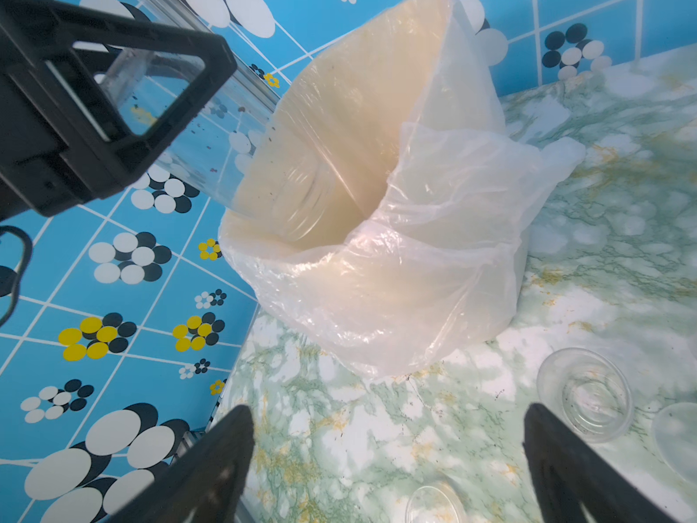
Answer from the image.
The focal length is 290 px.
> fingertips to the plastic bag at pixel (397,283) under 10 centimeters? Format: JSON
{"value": true}
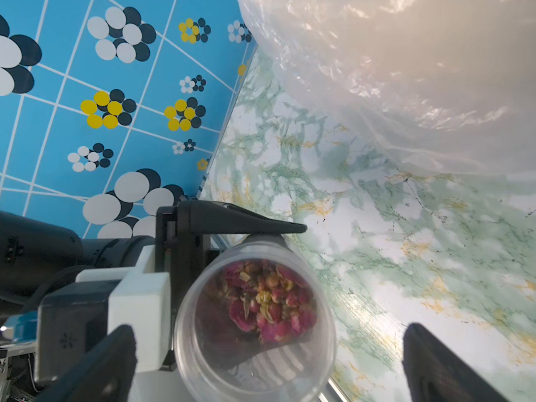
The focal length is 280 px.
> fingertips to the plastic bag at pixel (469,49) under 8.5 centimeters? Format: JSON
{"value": false}
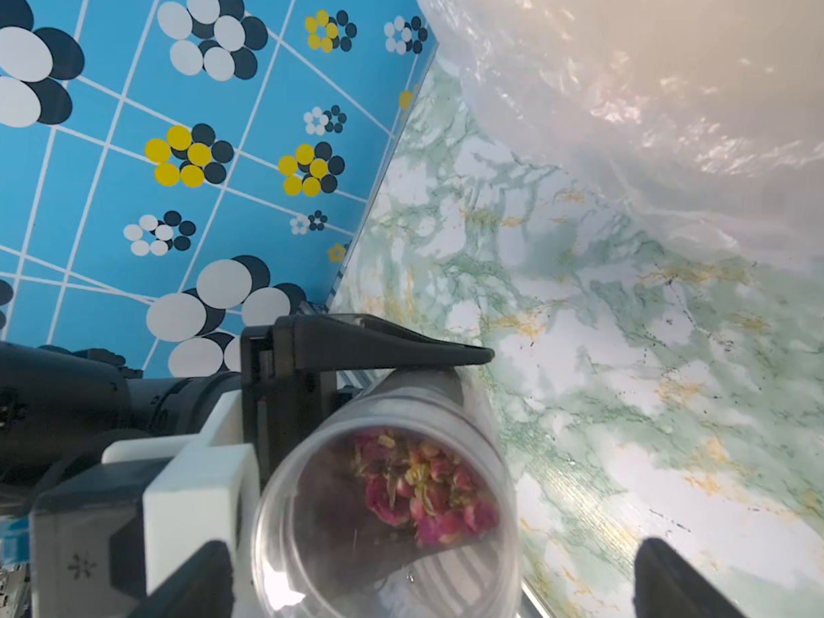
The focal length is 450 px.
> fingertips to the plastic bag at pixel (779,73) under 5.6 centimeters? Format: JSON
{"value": false}
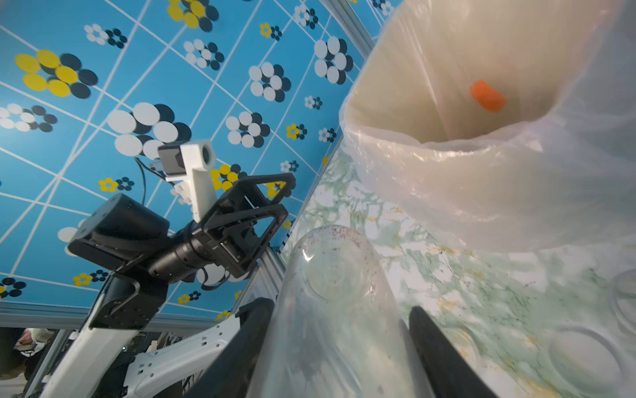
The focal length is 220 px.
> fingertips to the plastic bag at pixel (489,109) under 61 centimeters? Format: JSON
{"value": true}
